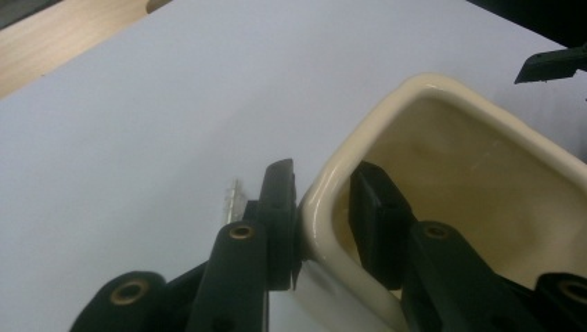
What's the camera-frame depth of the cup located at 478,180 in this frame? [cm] 10.6
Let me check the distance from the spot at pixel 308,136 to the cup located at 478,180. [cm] 16.9
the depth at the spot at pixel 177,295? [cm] 6.4
